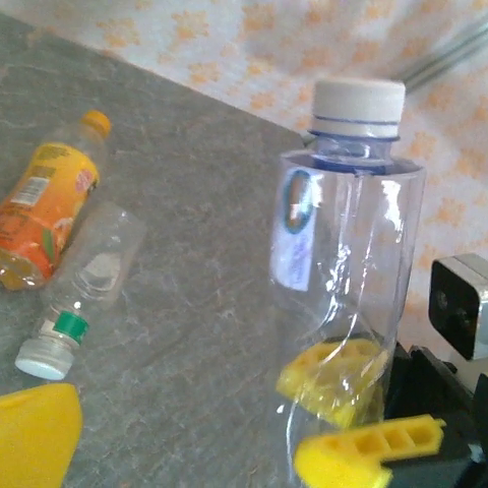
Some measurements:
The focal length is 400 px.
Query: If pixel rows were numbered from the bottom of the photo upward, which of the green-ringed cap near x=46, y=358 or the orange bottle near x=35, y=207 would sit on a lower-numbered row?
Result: The green-ringed cap.
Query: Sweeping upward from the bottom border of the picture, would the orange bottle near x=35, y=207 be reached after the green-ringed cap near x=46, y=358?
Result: Yes.
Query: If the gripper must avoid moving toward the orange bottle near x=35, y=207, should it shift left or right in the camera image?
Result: Right.
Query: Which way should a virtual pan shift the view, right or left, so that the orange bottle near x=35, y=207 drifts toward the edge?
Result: Right.
